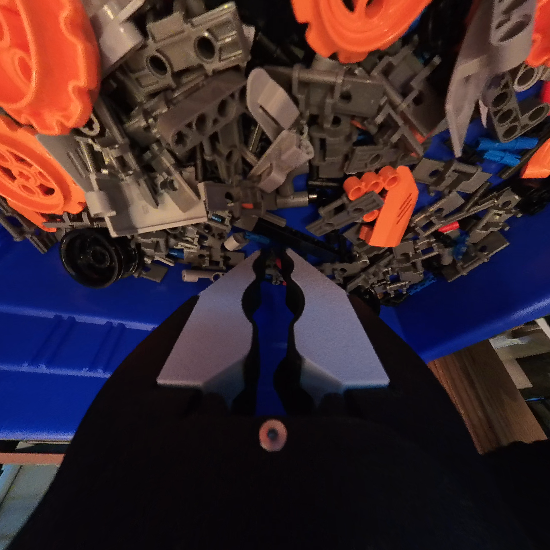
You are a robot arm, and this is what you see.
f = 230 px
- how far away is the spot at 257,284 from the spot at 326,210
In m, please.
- Somewhere around 0.050 m.
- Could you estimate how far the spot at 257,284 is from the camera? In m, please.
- The spot at 257,284 sits about 0.103 m away.
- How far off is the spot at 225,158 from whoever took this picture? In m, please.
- Roughly 0.092 m from the viewpoint.
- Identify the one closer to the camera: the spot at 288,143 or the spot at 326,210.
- The spot at 288,143 is nearer the lens.
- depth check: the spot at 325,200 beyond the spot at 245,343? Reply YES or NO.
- YES
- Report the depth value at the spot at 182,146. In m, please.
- Around 0.068 m.
